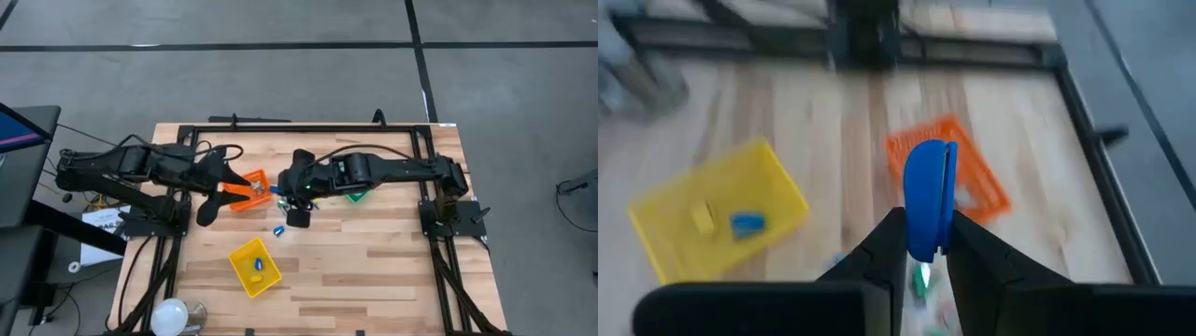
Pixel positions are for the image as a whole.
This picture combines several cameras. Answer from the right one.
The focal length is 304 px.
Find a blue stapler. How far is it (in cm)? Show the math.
Pixel: (930, 197)
Edge pixels: (925, 262), (931, 140)
Size in pixels = √((931 − 925)² + (262 − 140)²) = 122 px
Actual size ≈ 3.9 cm
Depth = focal length × actual size / size in pixels = 304 × 3.9 / 122 = 9.7 cm
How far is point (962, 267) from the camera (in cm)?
8.2
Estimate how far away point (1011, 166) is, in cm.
47.3
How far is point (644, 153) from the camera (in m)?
0.395
